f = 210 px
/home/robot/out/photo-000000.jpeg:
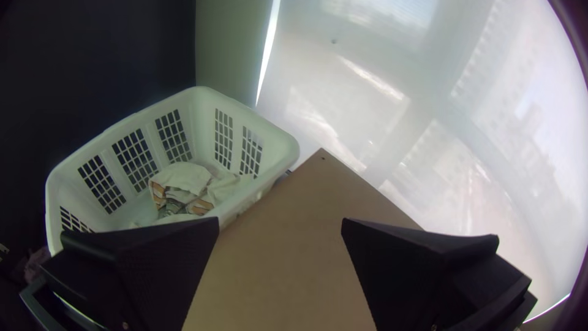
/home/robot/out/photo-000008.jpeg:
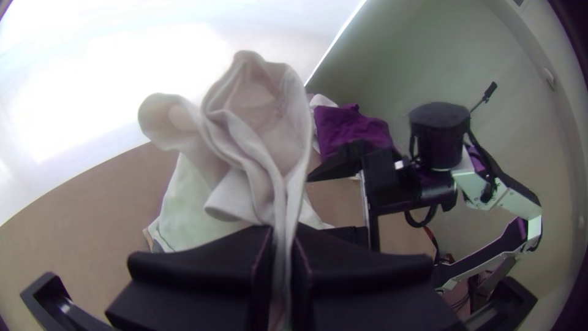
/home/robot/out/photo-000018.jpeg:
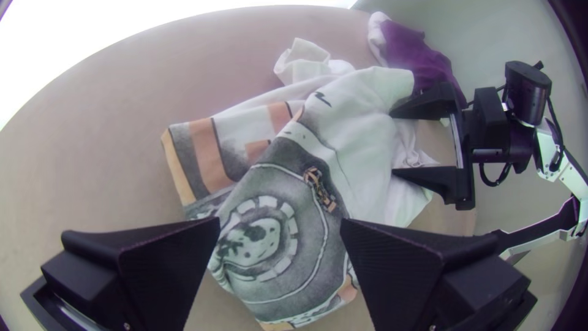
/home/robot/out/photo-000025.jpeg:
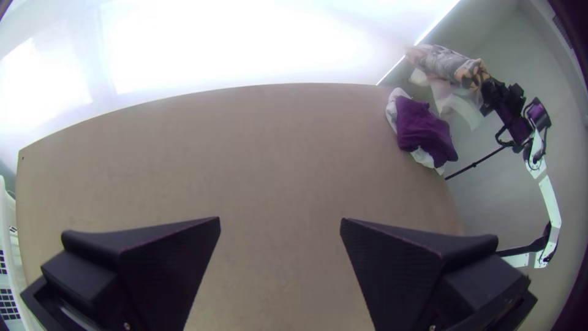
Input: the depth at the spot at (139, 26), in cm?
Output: 35.1
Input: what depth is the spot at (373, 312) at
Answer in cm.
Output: 6.9
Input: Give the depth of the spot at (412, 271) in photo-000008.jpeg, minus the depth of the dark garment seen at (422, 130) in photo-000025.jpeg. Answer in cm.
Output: -50.5
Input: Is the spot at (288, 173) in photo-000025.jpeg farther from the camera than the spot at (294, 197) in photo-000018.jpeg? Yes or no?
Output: Yes
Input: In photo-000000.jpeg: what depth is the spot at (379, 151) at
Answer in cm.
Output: 61.0
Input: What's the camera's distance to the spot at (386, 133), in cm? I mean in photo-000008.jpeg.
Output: 60.3
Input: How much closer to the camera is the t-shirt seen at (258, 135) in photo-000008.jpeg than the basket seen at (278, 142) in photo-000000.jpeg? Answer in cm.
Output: 33.3
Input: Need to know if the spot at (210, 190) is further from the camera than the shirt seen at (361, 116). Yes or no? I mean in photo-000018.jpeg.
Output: No
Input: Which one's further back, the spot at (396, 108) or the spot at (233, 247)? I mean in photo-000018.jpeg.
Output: spot at (396, 108)
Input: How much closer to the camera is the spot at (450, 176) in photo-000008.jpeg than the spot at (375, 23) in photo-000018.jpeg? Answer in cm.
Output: 17.2
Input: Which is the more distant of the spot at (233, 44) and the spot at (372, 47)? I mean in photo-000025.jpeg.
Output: spot at (372, 47)
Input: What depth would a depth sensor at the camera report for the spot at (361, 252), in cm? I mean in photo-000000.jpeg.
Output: 8.6
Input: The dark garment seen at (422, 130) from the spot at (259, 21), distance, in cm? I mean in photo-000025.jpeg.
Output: 59.7
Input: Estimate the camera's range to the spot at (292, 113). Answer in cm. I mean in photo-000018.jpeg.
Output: 15.0
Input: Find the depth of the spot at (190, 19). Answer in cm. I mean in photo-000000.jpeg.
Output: 83.1
